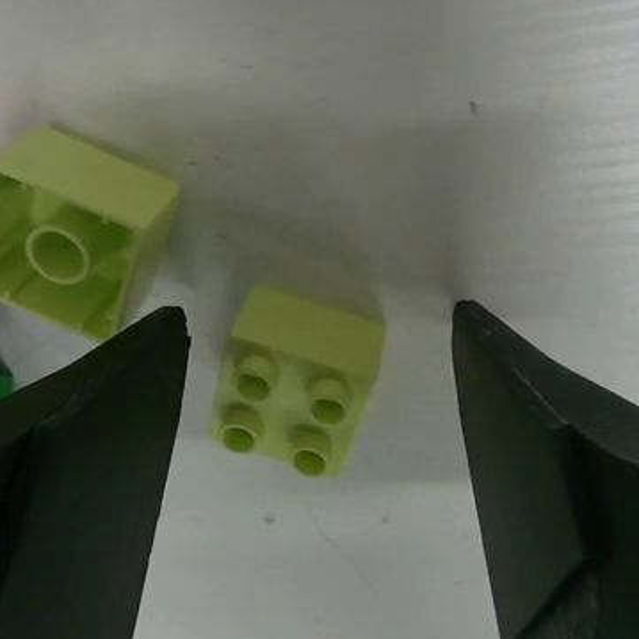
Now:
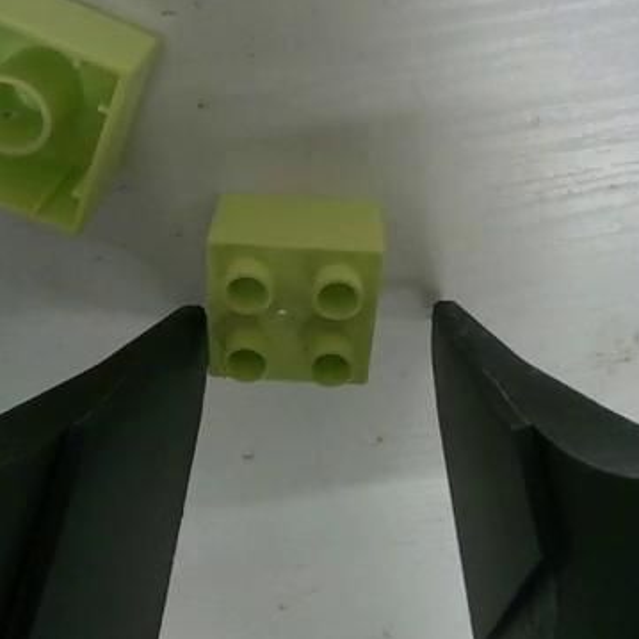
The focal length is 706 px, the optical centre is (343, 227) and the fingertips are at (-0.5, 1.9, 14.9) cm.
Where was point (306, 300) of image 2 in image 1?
[300, 403]
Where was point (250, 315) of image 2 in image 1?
[251, 404]
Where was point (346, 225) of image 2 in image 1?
[343, 346]
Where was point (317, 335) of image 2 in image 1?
[303, 433]
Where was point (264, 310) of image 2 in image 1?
[263, 402]
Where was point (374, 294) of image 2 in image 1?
[358, 410]
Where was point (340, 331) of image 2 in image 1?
[323, 434]
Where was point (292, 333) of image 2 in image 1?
[283, 426]
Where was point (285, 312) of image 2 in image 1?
[280, 407]
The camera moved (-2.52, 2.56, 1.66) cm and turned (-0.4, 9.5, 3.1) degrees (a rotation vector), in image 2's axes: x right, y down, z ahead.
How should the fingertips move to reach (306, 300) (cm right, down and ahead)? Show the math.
In image 1: (300, 403)
Lens distortion: small
Corrected for the turn = (300, 403) rotated by (0.4, -9.5, -3.1) degrees = (190, 407)
Shift in x = 190 - 306 = -116 px
Pixels from centre = 190 - 343 = -153 px
Depth = (focal length * move right - pixels from centre * move ahead) / shift = (706 * (-2.52) - (-153) * 1.66) / (-116) = (-1779.12 - (-253.98)) / (-116) = -1525.14 / (-116) = 13.1 cm
Right of the camera = (x - centre x) * depth / focal length = (306 - 343) * 13.1 / 706 = -0.7 cm
Down from the camera = (y - centre y) * depth / focal length = (300 - 227) * 13.1 / 706 = 1.4 cm
From the fingertips = (right, down, depth) - fingertips = (-0.7, 1.4, 13.1) - (-0.5, 1.9, 14.9) = (-0.2, -0.5, -1.8) cm
If I closed now, would that point be between the fingertips? maybe
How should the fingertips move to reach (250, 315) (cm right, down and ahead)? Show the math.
In image 1: (251, 404)
Lens distortion: small
Corrected for the turn = (251, 404) rotated by (0.4, -9.5, -3.1) degrees = (139, 413)
Shift in x = 139 - 250 = -111 px
Pixels from centre = 139 - 343 = -204 px
Depth = (focal length * move right - pixels from centre * move ahead) / shift = (706 * (-2.52) - (-204) * 1.66) / (-111) = (-1779.12 - (-338.64)) / (-111) = -1440.48 / (-111) = 13.0 cm
Right of the camera = (x - centre x) * depth / focal length = (250 - 343) * 13.0 / 706 = -1.7 cm
Down from the camera = (y - centre y) * depth / focal length = (315 - 227) * 13.0 / 706 = 1.6 cm
From the fingertips = (right, down, depth) - fingertips = (-1.7, 1.6, 13.0) - (-0.5, 1.9, 14.9) = (-1.2, -0.3, -1.9) cm
If I closed now, would that point be between the fingertips? maybe
